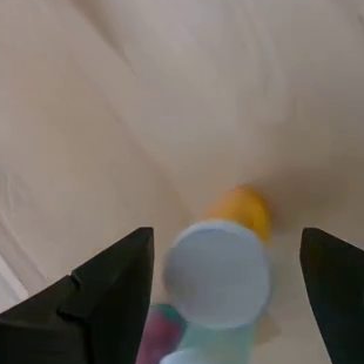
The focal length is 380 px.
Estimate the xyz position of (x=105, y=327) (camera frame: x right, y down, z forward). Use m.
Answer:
(-0.013, 0.026, 0.068)

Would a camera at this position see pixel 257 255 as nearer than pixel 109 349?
No

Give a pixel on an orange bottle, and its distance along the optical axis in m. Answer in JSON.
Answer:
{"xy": [241, 210], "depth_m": 0.127}

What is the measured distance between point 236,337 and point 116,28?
125 millimetres

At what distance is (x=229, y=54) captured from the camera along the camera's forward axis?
144mm

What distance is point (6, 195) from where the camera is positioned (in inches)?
7.02

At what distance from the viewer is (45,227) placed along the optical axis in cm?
17.5

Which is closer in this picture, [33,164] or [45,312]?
[45,312]

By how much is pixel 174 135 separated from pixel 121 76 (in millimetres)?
33

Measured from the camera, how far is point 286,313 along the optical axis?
154 mm

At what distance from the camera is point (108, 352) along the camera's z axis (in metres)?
0.070

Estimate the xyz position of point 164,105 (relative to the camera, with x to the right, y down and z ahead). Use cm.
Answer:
(-0.7, -3.1, 15.5)

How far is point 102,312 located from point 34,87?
12.9cm

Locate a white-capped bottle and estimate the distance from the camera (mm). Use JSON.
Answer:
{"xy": [218, 273], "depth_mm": 94}

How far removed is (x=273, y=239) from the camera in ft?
0.492

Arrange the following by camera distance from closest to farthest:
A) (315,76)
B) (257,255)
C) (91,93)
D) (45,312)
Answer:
(45,312), (257,255), (315,76), (91,93)

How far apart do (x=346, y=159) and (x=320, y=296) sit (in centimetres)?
6.5

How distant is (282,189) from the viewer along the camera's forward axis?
0.146 metres

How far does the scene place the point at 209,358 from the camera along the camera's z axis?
10.1cm
